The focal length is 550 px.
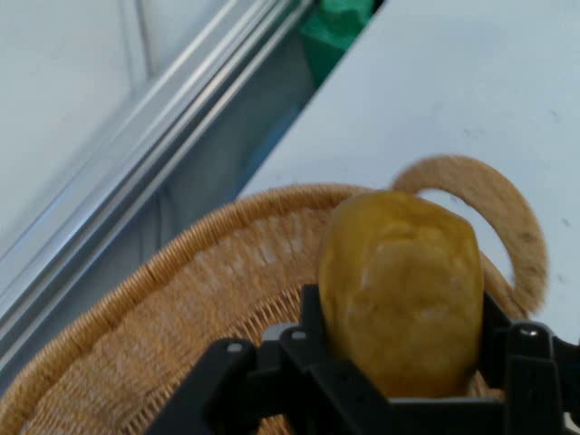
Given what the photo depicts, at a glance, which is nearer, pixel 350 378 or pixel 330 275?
pixel 350 378

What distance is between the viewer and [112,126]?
550 millimetres

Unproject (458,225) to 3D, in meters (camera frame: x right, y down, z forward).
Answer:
(0.048, 0.002, 0.157)

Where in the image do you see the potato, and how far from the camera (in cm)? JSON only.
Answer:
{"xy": [402, 291], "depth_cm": 14.4}

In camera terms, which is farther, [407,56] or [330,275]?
[407,56]

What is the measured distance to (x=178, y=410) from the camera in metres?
0.105

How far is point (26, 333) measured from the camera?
48.3 cm

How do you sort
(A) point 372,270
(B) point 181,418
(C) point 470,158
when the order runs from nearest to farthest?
(B) point 181,418 < (A) point 372,270 < (C) point 470,158

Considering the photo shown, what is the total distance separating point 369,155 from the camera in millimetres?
493

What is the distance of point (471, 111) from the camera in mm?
490

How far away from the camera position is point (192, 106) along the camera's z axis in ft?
1.804

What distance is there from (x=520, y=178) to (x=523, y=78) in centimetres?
10.5

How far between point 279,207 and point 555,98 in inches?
10.59

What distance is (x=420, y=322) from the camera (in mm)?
144

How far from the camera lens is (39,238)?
0.503 metres

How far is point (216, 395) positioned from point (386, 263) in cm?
5.7

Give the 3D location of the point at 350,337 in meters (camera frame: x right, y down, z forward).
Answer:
(0.016, 0.032, 0.145)
